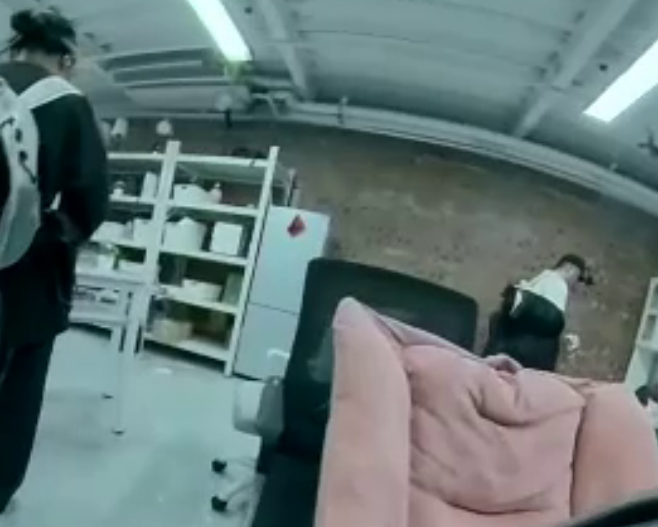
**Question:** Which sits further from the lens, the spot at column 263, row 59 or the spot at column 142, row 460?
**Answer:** The spot at column 263, row 59.

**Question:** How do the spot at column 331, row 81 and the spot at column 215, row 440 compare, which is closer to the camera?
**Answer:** The spot at column 215, row 440.

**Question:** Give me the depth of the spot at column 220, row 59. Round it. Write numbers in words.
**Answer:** Ten feet.

